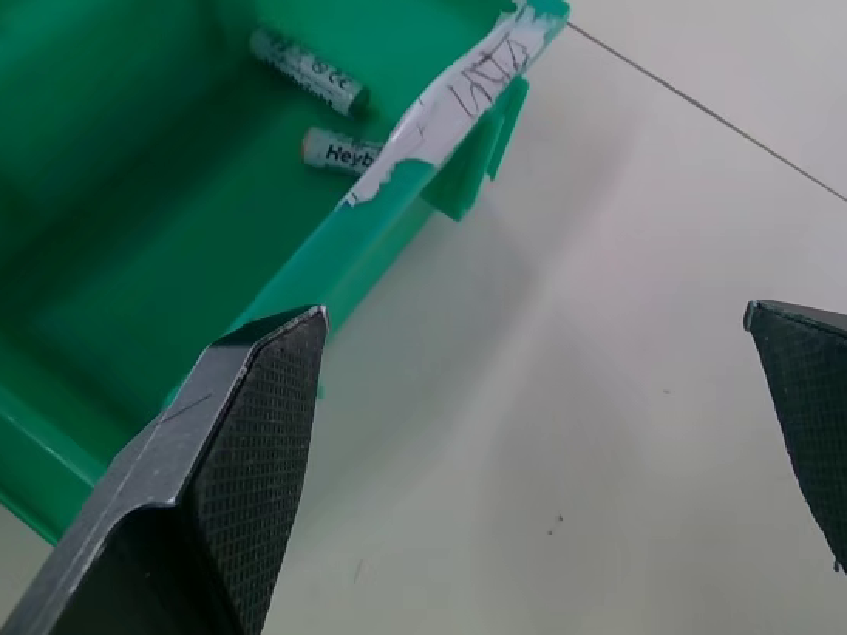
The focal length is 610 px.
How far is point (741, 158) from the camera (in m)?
0.270
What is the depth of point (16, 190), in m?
0.192
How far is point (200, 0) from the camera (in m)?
0.218
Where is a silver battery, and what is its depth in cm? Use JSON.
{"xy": [292, 59], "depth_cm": 23.8}
